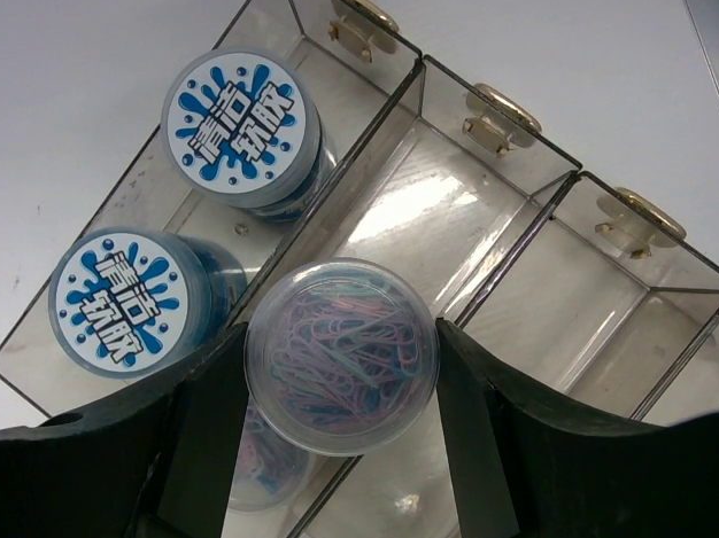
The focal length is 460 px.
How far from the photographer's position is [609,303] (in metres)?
0.240

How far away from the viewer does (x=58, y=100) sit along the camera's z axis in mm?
265

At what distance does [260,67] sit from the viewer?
18.3 centimetres

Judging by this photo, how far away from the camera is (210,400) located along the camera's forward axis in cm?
10.7

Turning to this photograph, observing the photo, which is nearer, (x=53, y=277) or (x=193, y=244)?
(x=53, y=277)

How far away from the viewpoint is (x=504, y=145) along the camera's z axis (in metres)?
0.209

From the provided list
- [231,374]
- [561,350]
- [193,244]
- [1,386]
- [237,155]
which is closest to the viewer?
[231,374]

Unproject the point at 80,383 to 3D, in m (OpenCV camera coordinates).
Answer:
(-0.161, 0.066, 0.258)

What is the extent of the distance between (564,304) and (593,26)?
153mm

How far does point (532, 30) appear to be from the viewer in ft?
0.819

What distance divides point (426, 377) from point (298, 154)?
0.101 m

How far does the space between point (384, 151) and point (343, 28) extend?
63mm

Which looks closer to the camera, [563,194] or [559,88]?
[563,194]

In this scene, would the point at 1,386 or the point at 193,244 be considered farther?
the point at 1,386

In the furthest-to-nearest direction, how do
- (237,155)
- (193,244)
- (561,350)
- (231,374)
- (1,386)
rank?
(1,386)
(561,350)
(193,244)
(237,155)
(231,374)

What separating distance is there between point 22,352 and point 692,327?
0.371 meters

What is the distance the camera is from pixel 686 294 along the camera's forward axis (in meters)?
0.207

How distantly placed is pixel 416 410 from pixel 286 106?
0.412 ft

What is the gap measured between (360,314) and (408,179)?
12.9 cm

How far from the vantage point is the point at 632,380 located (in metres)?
0.237

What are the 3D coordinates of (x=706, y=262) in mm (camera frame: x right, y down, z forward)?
(142, -3, 183)

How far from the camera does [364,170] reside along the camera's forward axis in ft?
0.744

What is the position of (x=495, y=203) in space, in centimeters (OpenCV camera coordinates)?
(7.4, -3.5, 24.6)
